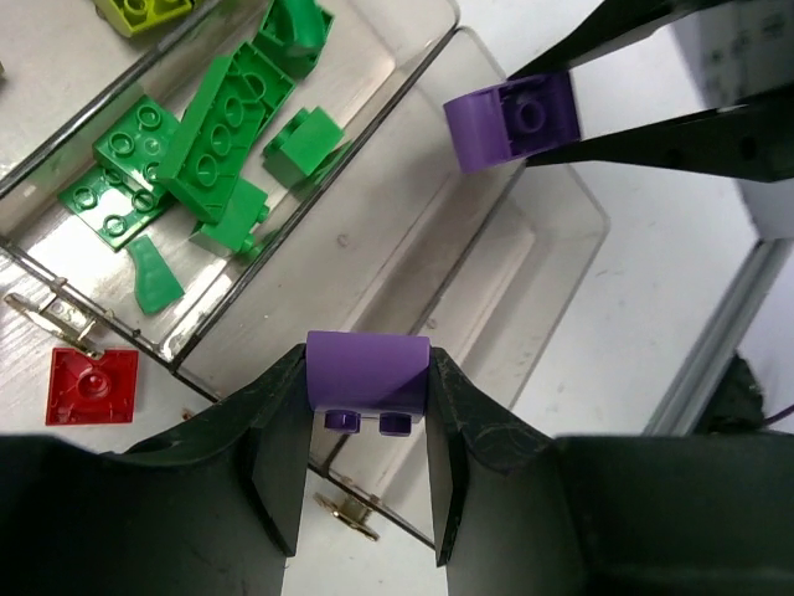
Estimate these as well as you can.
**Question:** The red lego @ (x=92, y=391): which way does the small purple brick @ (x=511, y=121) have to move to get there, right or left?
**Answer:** left

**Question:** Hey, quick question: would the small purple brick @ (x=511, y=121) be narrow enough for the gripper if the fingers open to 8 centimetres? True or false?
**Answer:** True.

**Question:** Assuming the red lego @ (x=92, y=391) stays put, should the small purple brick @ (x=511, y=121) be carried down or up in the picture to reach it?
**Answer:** down

